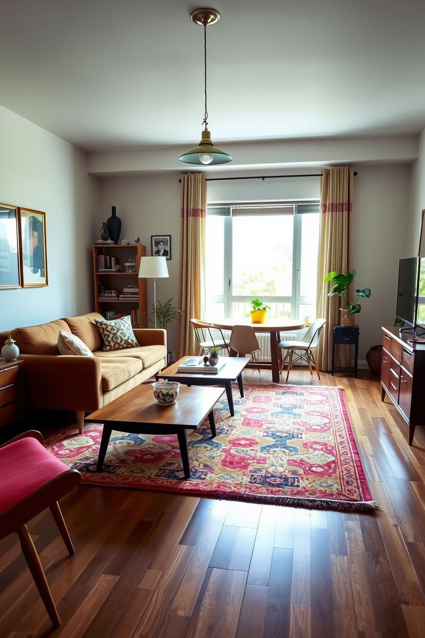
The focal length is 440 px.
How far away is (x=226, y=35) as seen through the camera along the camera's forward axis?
3043 mm

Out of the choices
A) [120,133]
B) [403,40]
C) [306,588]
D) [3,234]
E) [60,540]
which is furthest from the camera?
[120,133]

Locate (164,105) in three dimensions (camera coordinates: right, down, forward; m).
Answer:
(-0.47, -2.08, 4.34)

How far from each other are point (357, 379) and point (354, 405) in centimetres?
118

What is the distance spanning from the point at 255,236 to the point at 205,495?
4360mm

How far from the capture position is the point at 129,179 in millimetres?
6449

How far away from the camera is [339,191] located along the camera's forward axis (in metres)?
5.73

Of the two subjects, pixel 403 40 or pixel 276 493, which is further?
pixel 403 40

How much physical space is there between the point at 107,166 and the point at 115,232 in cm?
89

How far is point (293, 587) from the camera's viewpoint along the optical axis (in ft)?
5.98

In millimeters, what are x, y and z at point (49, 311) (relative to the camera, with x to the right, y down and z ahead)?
(-1921, -93, 5227)

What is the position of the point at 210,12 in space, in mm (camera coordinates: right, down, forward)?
(-15, -1893, 2750)

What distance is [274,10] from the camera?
2.75 meters

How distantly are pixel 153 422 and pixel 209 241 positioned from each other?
13.4 feet

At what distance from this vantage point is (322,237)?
586 centimetres

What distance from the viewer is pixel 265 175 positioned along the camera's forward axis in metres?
6.04

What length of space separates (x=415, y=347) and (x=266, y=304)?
10.4ft

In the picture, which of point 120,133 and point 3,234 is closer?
point 3,234

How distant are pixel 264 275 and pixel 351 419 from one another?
113 inches

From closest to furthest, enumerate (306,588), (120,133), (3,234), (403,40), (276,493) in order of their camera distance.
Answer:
(306,588), (276,493), (403,40), (3,234), (120,133)

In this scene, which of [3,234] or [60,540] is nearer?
[60,540]

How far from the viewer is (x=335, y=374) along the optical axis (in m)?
5.73

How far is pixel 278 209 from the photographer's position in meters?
6.18
